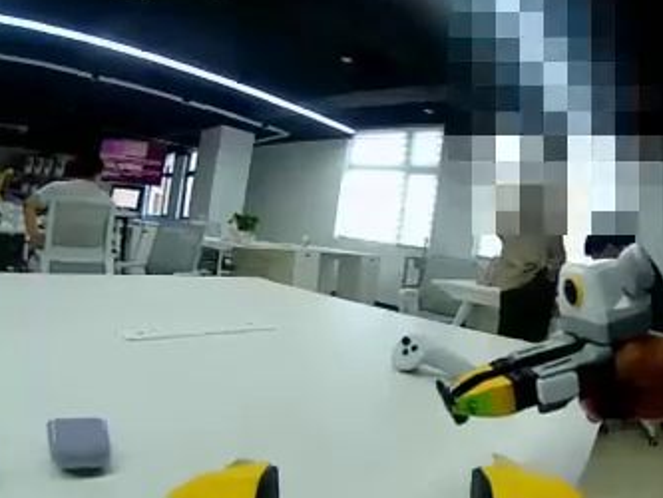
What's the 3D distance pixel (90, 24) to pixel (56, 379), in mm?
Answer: Roughly 3814 mm in a straight line.
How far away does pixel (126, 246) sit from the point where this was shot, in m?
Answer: The camera is 3.464 m from pixel (126, 246).
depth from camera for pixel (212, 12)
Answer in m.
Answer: Depth: 2.918 m.
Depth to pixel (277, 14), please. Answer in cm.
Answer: 296.0 cm.
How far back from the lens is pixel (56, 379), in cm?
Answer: 37.3 cm from the camera.
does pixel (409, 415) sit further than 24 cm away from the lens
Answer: Yes.
